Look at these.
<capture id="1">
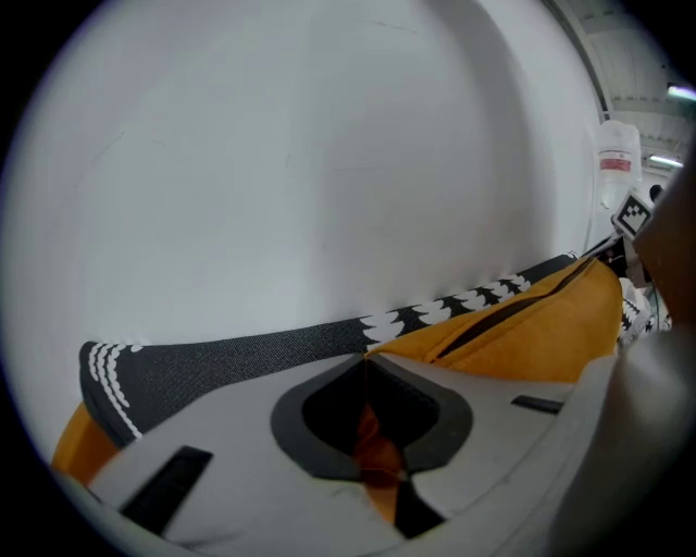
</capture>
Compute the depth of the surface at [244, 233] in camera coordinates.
around 0.137 metres
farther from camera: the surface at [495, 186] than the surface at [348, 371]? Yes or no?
yes
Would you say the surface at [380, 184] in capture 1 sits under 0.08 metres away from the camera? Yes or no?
no
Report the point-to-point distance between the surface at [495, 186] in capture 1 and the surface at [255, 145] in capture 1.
around 0.303 metres
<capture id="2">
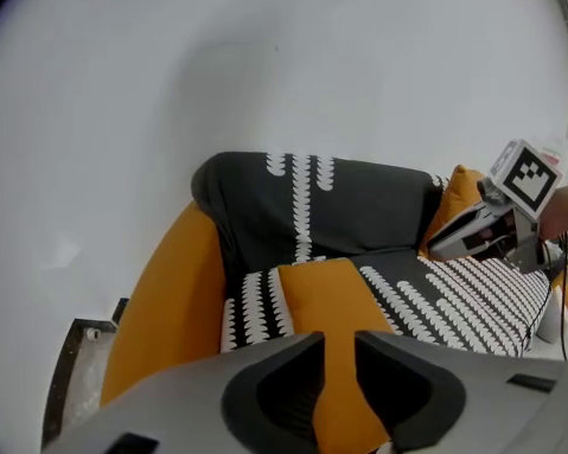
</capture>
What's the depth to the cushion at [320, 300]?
around 0.306 metres
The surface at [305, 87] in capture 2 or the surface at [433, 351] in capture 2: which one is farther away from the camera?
the surface at [305, 87] in capture 2
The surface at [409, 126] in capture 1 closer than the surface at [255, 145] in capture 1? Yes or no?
no
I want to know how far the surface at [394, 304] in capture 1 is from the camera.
around 0.196 metres
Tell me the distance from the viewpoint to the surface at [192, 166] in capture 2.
around 0.462 metres
